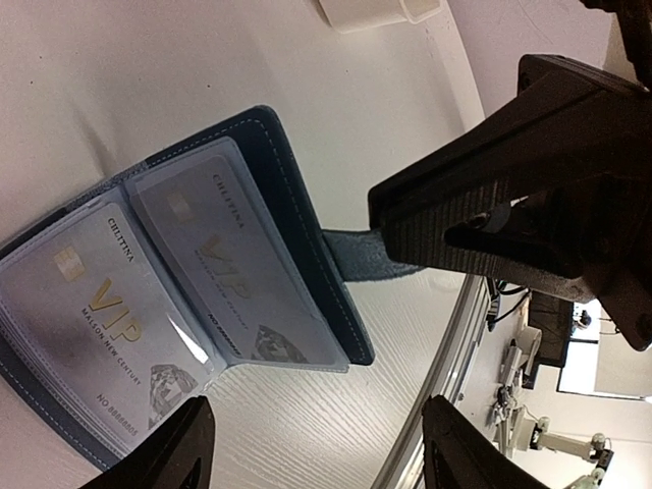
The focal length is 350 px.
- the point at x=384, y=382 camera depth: 28.7 centimetres
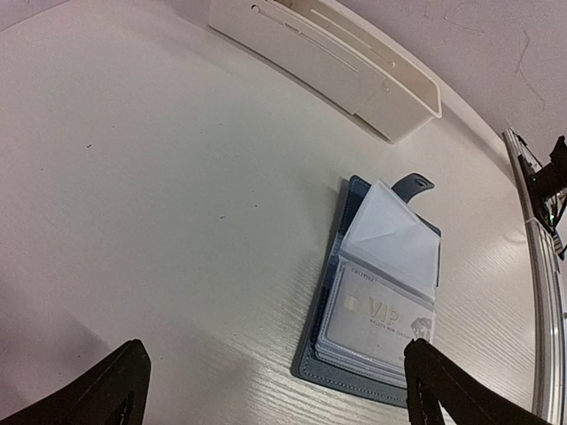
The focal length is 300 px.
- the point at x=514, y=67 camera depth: 47.2 centimetres
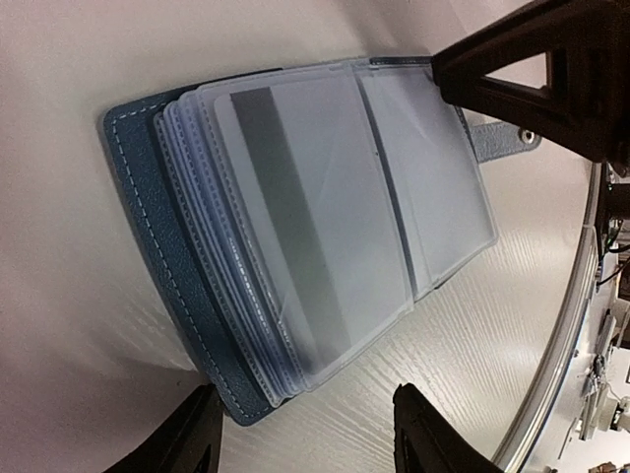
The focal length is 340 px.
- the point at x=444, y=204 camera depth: 13.4 centimetres
